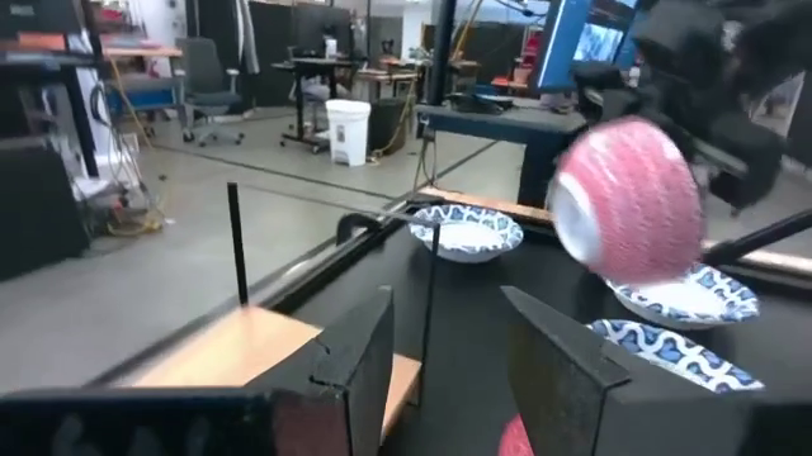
Prompt: Robot, how far forward along the tool axis is the bowl seen at (x=629, y=202) from your fingertips?
1. 13 cm
2. 7 cm
Response: 1. 13 cm

Prompt: what in-plane offset gets the end effector aligned with the shelf board seen at (x=248, y=348) in the wrist cam view
1. right: 16 cm, down: 17 cm
2. left: 16 cm, down: 17 cm
3. left: 16 cm, up: 17 cm
4. right: 16 cm, up: 17 cm
Response: 2. left: 16 cm, down: 17 cm

Prompt: Estimate the left/right move needed to align the gripper with the bowl seen at (x=629, y=202).
1. right: 12 cm
2. left: 12 cm
Response: 1. right: 12 cm

Prompt: Along the gripper's forward direction, how far do the fingertips have left to the shelf board seen at (x=248, y=348)?
1. 22 cm
2. 42 cm
Response: 1. 22 cm

